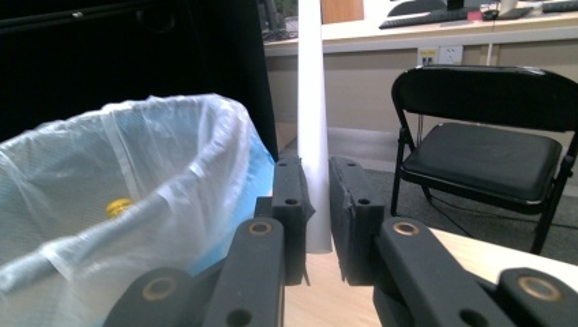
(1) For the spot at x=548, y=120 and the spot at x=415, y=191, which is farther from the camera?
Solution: the spot at x=415, y=191
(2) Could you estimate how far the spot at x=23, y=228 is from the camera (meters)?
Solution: 0.27 m
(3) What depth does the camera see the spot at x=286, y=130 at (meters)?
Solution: 2.33 m
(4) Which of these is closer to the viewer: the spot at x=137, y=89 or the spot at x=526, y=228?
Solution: the spot at x=526, y=228
